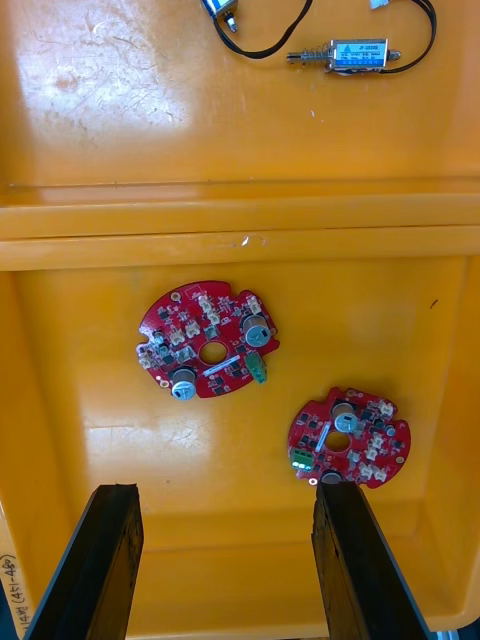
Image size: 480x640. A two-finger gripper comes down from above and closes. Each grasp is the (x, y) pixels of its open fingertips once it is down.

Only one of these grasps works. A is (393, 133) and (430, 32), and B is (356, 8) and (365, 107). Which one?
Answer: B

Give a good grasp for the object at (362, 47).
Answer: [[330, 96], [335, 22]]

